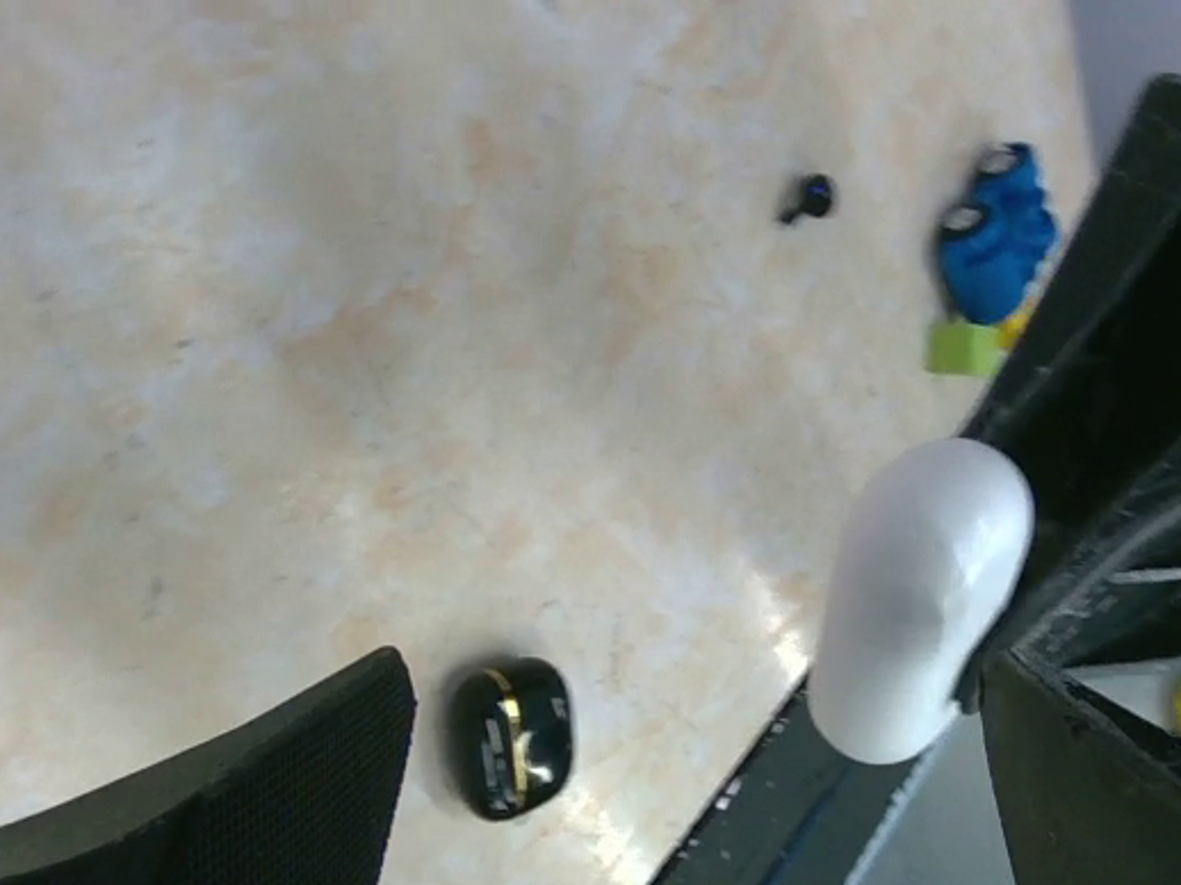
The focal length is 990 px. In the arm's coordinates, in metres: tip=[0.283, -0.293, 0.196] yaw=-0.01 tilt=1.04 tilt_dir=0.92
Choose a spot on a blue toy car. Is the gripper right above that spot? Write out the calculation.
Blue toy car: pixel (997, 226)
Going straight down, the gripper lands at: (233, 568)
Error right in the picture ≈ 0.373 m
Error up in the picture ≈ 0.145 m
Picture right, in the arm's axes = (cos(yaw), sin(yaw)) = (cos(-0.01), sin(-0.01)) = (1.000, -0.010)
Picture up, in the arm's axes = (-sin(yaw), cos(yaw)) = (0.010, 1.000)
Move = error right × picture right + error up × picture up = 0.373 × (1.000, -0.010) + 0.145 × (0.010, 1.000) = (0.374, 0.141) m
New position = tip + move = (0.283, -0.293) + (0.374, 0.141) = (0.657, -0.152) m
Length of the move = √(0.374² + 0.141²) = 0.400 m
Lined up (within 0.02 m)? 0.400 ≥ 0.02, so no
